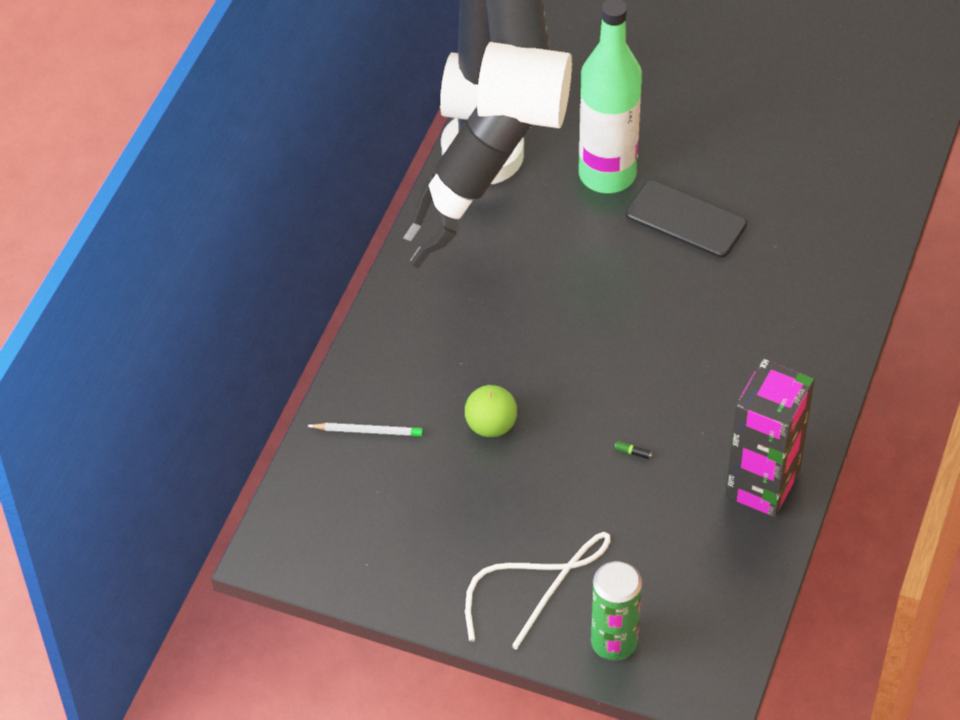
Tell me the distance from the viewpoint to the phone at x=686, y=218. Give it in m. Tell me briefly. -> 3.16 m or so.
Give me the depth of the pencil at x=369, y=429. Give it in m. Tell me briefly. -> That's 2.97 m.
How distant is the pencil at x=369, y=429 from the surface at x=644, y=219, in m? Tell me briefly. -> The distance is about 0.48 m.
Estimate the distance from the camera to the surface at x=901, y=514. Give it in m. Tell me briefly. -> Roughly 3.64 m from the viewpoint.
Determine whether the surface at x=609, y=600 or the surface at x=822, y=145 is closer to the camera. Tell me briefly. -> It looks like the surface at x=609, y=600 is nearer.
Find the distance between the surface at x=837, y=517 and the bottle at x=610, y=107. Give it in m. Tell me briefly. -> Best guess: 0.87 m.
